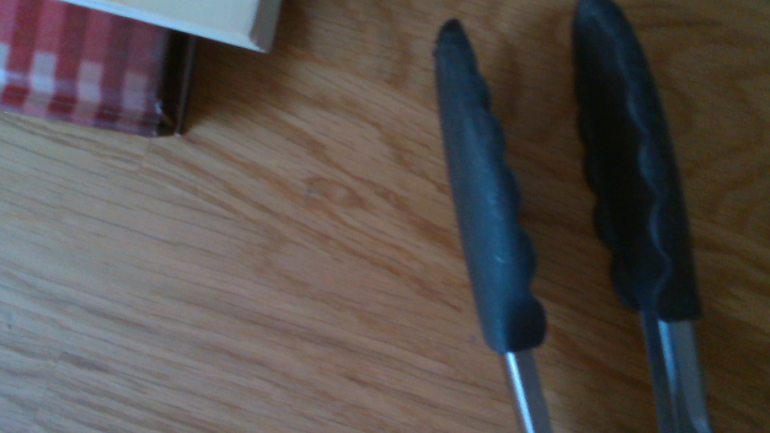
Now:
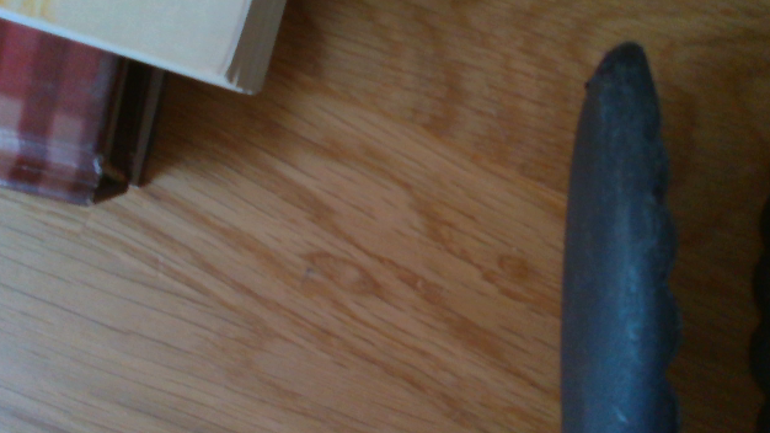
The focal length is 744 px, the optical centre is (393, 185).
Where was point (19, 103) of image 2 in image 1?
[100, 67]
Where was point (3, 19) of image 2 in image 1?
[87, 7]
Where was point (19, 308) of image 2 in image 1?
[92, 232]
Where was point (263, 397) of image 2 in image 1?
[280, 286]
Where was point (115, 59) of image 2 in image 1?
[167, 33]
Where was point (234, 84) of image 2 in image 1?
[253, 43]
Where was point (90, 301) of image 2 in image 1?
[147, 224]
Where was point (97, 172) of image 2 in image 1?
[158, 113]
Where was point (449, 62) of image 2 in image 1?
[401, 33]
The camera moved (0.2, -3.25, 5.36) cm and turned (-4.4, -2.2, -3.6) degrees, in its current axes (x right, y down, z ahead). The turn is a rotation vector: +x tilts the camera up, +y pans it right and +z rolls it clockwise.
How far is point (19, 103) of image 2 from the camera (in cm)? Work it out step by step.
In image 1: (100, 67)
Lens distortion: small
Without the rotation = (100, 67) rotated by (4.4, 2.2, 3.6) degrees = (138, -8)
Disparity in x = 138 - 19 = 119 px
Pixels from centre = 138 - 393 = -255 px
Depth = (focal length × move right - pixels from centre × move ahead) / disparity = (744 × 0.2 - (-255) × 5.36) / 119 = (148.8 - (-1366.8)) / 119 = 1515.6 / 119 = 12.7 cm
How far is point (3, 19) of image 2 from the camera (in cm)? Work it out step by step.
In image 1: (87, 7)
Lens distortion: small
Without the rotation = (87, 7) rotated by (4.4, 2.2, 3.6) degrees = (127, -70)
Disparity in x = 127 - 3 = 124 px
Pixels from centre = 127 - 393 = -266 px
Depth = (focal length × move right - pixels from centre × move ahead) / disparity = (744 × 0.2 - (-266) × 5.36) / 124 = (148.8 - (-1425.76)) / 124 = 1574.56 / 124 = 12.7 cm
